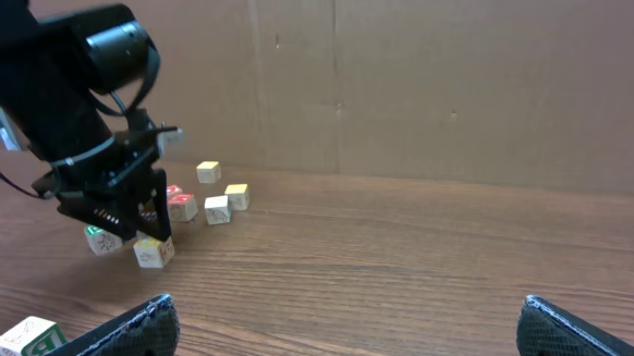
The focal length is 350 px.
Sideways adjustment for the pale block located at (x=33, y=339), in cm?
left: 25.3
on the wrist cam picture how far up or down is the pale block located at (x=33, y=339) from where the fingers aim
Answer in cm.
down: 15.9
